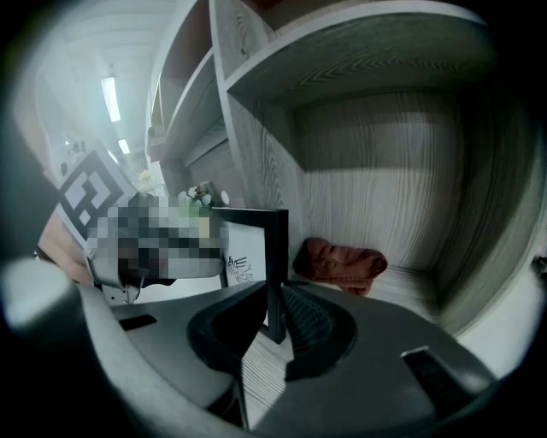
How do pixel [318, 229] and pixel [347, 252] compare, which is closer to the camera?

Pixel [347, 252]

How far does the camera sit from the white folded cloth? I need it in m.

I can't spot any white folded cloth.

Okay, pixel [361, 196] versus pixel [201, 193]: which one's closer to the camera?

Pixel [361, 196]

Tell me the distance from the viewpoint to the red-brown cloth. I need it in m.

About 0.189 meters

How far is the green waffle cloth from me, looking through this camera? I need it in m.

I don't see a green waffle cloth.

